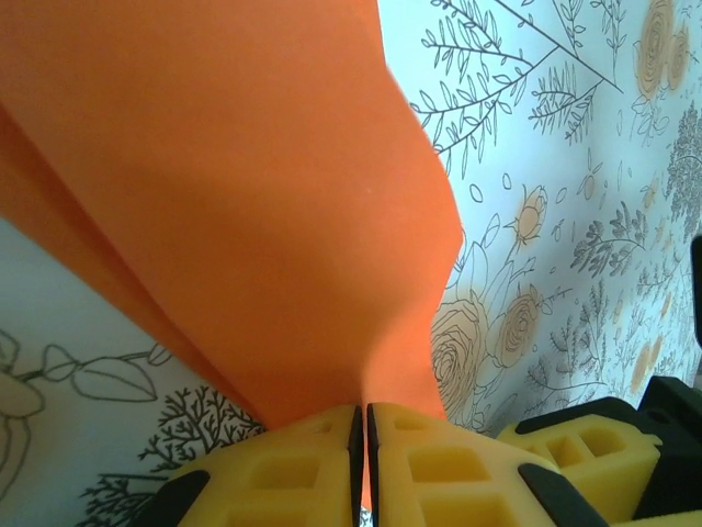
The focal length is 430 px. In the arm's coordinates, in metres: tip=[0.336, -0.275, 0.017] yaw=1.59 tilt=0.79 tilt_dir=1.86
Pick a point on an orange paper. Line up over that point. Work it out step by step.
Orange paper: pixel (225, 161)
Going straight down, the gripper lands at: (353, 414)
Gap right in the image ≈ -0.027 m
Gap up in the image ≈ 0.056 m
Image right, in the arm's axes = (cos(yaw), sin(yaw)) = (cos(1.59), sin(1.59)) = (-0.019, 1.000)
Image up, in the arm's axes = (-sin(yaw), cos(yaw)) = (-1.000, -0.019)
Move = gap right * image right + gap up * image up = -0.027 * (-0.019, 1.000) + 0.056 * (-1.000, -0.019) = (-0.055, -0.028) m
Target = tip + move = (0.336, -0.275) + (-0.055, -0.028) = (0.281, -0.303) m
Distance to move = sqrt((-0.055)^2 + (-0.028)^2) = 0.062 m
Lined up before the move (within 0.02 m)? 0.062 >= 0.02, so no
